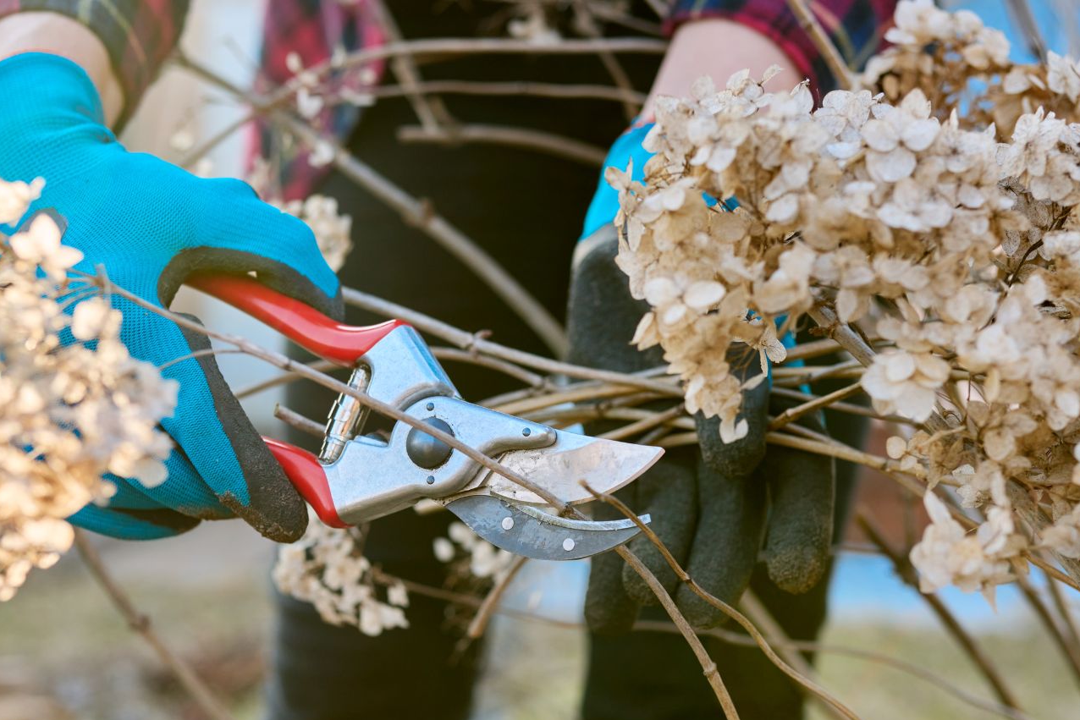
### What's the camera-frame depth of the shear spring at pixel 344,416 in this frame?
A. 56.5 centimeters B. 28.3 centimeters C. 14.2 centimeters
A. 56.5 centimeters

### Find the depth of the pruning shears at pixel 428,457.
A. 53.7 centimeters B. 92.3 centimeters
A. 53.7 centimeters

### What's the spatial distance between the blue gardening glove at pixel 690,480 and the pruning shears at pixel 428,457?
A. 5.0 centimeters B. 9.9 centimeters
B. 9.9 centimeters

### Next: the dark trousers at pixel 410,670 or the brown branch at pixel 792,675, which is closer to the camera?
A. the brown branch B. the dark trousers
A. the brown branch

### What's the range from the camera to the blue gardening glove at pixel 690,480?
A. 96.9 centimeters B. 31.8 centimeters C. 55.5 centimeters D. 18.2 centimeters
C. 55.5 centimeters

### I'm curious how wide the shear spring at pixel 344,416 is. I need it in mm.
11 millimeters

